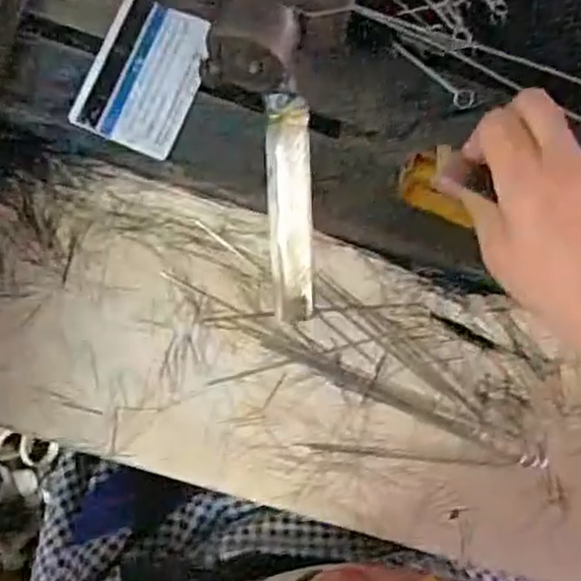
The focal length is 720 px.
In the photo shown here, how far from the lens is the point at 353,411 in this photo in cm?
41.8

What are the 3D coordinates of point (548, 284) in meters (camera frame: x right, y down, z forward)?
(0.121, -0.003, 0.333)

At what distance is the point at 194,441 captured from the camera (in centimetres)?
40.5

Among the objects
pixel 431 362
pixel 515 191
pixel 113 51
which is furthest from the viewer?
pixel 431 362

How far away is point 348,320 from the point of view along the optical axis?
0.424 metres

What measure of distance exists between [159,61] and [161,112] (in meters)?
0.028

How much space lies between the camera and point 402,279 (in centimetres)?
43.2

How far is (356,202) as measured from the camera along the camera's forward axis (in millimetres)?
424

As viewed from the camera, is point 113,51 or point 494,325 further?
point 494,325

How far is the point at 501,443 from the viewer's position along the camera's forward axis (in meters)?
0.425

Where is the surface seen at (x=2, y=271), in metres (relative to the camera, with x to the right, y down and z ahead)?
(-0.162, -0.010, 0.408)

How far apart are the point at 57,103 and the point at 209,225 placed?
104 mm

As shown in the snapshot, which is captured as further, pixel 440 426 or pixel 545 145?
pixel 440 426

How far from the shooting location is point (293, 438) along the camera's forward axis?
1.355 feet

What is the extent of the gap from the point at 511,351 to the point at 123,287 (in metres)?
0.234

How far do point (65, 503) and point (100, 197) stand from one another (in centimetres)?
20.9

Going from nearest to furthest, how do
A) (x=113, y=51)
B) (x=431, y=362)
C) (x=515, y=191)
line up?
(x=515, y=191), (x=113, y=51), (x=431, y=362)

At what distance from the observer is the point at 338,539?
41.8 cm

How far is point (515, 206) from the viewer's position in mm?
338

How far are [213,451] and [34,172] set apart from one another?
0.188 metres

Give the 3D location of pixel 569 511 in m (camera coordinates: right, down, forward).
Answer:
(0.170, 0.135, 0.425)

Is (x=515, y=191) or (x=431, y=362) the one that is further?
(x=431, y=362)

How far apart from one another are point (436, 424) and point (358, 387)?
0.052 meters
